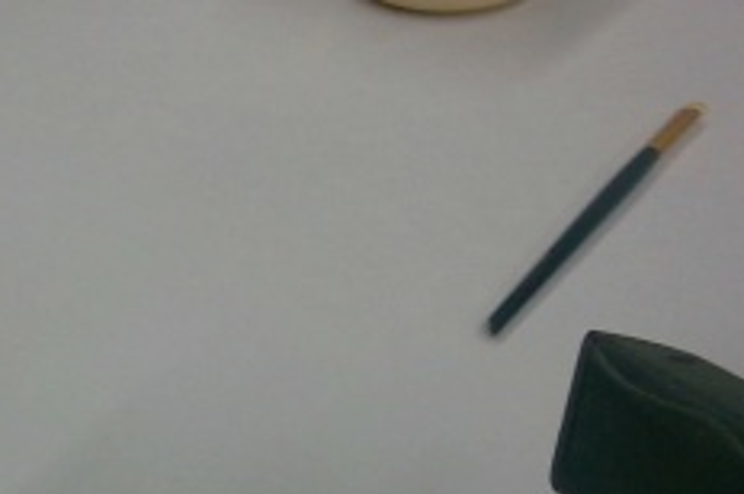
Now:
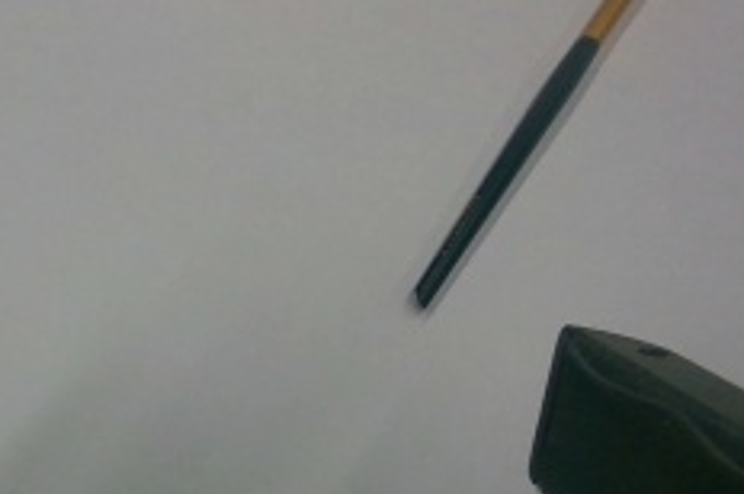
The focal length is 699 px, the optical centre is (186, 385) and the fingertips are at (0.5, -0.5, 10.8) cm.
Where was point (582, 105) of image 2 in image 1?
[645, 197]
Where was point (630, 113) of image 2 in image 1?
[688, 207]
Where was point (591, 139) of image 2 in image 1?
[653, 223]
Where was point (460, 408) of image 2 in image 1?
[526, 419]
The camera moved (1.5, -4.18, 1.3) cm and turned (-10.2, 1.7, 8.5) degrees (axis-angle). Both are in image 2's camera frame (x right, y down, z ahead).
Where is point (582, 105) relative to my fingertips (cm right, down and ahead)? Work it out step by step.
Match in image 1: (645, 197)
Lens distortion: small
Without the rotation = (645, 197) rotated by (10.2, -1.7, -8.5) degrees = (605, -10)
Parallax in y = -10 - 105 = -115 px
Pixels from centre = -10 - 385 = -395 px
Depth = (focal length · move down - pixels from centre · move ahead) / parallax = (699 · (-4.18) - (-395) · 1.3) / (-115) = (-2921.82 - (-513.5)) / (-115) = -2408.32 / (-115) = 20.9 cm
Right of the camera = (x - centre x) · depth / focal length = (582 - 186) · 20.9 / 699 = 11.8 cm
Down from the camera = (y - centre y) · depth / focal length = (105 - 385) · 20.9 / 699 = -8.4 cm
From the fingertips = (right, down, depth) - fingertips = (11.8, -8.4, 20.9) - (0.5, -0.5, 10.8) = (11.3, -7.9, 10.1) cm
Would closing now pinch that exact spot? no
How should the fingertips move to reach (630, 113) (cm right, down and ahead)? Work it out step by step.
Match in image 1: (688, 207)
Lens distortion: small
Without the rotation = (688, 207) rotated by (10.2, -1.7, -8.5) degrees = (650, -5)
Parallax in y = -5 - 113 = -118 px
Pixels from centre = -5 - 385 = -390 px
Depth = (focal length · move down - pixels from centre · move ahead) / parallax = (699 · (-4.18) - (-390) · 1.3) / (-118) = (-2921.82 - (-507)) / (-118) = -2414.82 / (-118) = 20.5 cm
Right of the camera ≈ 13.2 cm
Down from the camera ≈ -8.0 cm
From the fingertips = (right, down, depth) - fingertips = (13.2, -8.0, 20.5) - (0.5, -0.5, 10.8) = (12.7, -7.5, 9.7) cm
Would closing now pinch that exact spot? no
